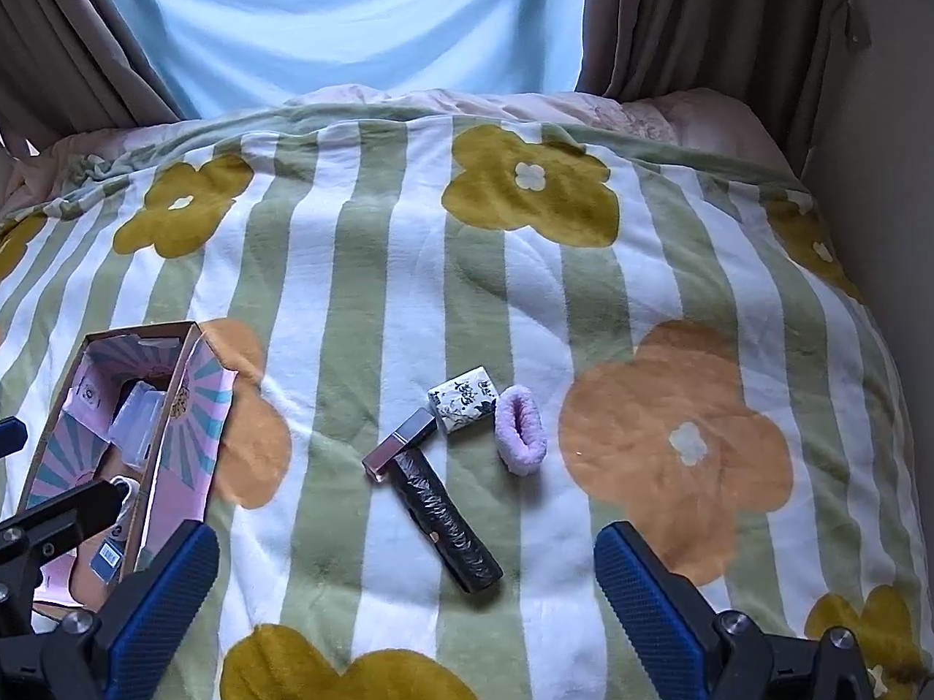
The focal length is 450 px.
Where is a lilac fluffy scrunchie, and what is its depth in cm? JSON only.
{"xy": [522, 442], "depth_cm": 38.1}
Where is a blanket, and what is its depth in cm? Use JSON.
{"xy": [668, 297], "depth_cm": 42.8}
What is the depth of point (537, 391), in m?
0.441
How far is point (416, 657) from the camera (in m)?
0.313
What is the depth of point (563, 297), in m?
0.461
